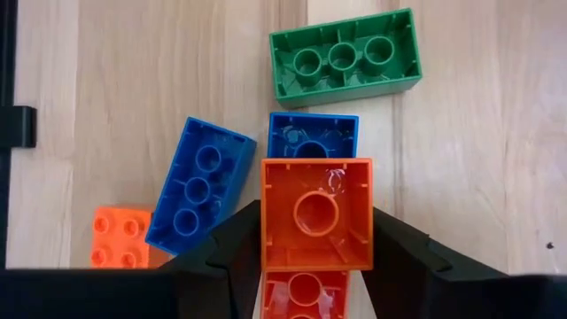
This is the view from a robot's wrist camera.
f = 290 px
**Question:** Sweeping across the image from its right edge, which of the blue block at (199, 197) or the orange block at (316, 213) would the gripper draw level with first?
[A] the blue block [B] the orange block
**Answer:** [B]

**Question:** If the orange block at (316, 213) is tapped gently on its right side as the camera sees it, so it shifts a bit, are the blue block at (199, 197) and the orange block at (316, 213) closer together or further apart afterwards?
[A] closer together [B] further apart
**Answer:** [A]

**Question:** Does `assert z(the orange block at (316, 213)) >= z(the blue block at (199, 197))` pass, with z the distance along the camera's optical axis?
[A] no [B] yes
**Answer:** [A]

